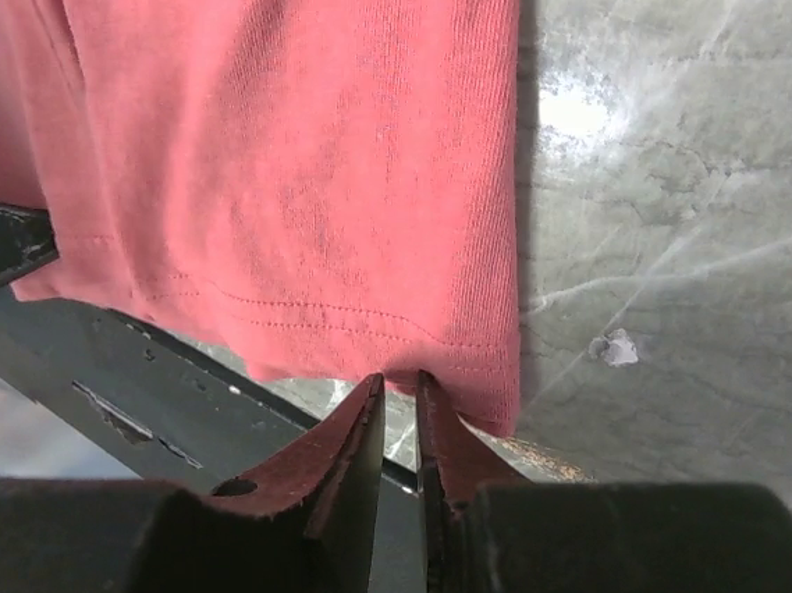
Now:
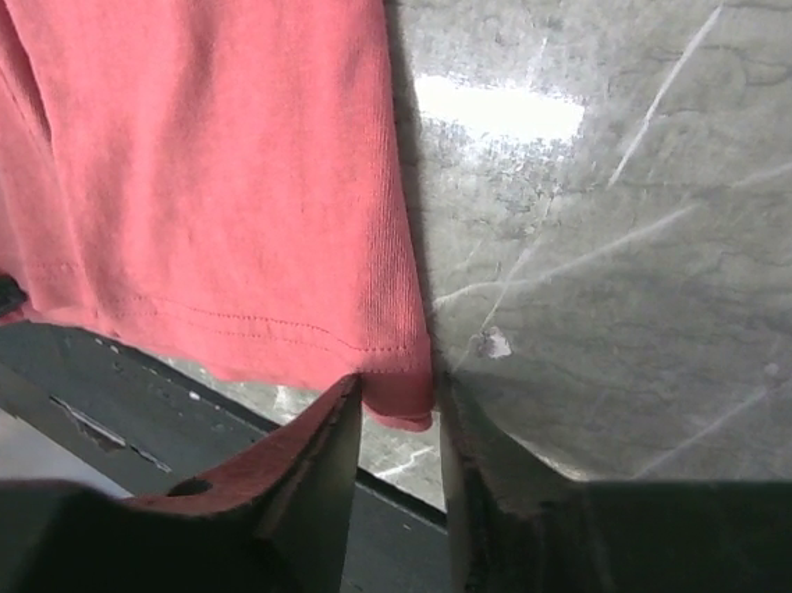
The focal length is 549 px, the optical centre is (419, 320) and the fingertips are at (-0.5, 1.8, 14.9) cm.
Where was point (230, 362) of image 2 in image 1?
[271, 354]
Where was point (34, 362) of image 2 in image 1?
[57, 346]
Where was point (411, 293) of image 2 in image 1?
[510, 283]
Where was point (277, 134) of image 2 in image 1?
[364, 87]
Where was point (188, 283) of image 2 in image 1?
[226, 263]
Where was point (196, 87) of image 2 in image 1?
[264, 28]
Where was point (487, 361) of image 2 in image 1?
[605, 368]
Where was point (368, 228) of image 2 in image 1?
[471, 203]
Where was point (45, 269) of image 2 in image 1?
[77, 241]
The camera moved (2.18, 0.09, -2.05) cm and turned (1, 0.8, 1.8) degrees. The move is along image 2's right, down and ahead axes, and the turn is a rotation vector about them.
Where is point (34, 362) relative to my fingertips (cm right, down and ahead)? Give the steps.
Match in image 1: (57, 346)
Lens distortion: small, but the parallax is too slight for a reliable depth
Estimated depth ≈ 30.5 cm
Right of the camera ≈ -21.7 cm
Down from the camera ≈ 2.4 cm
From the fingertips = (right, down, depth) - fingertips = (-21.7, 2.4, 30.5) - (-0.5, 1.8, 14.9) = (-21.2, 0.6, 15.6) cm
Between the fingers? no
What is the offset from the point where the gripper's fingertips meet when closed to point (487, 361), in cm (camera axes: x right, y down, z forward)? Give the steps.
Match in image 1: (605, 368)
Lens distortion: small
With the camera's turn undone = (605, 368) rotated by (-1, -0.8, -1.8) degrees = (598, 372)
Shift in x = 598 - 487 = 111 px
Pixels from centre = 598 - 419 = 179 px
Depth = (focal length × move right - pixels from centre × move ahead) / shift = (549 × 2.18 - 179 × (-2.05)) / 111 = (1196.82 - (-366.95)) / 111 = 1563.77 / 111 = 14.1 cm
Right of the camera = (x - centre x) × depth / focal length = (487 - 419) × 14.1 / 549 = 1.7 cm
Down from the camera = (y - centre y) × depth / focal length = (361 - 320) × 14.1 / 549 = 1.1 cm
From the fingertips = (right, down, depth) - fingertips = (1.7, 1.1, 14.1) - (-0.5, 1.8, 14.9) = (2.2, -0.7, -0.8) cm
Between the fingers? maybe
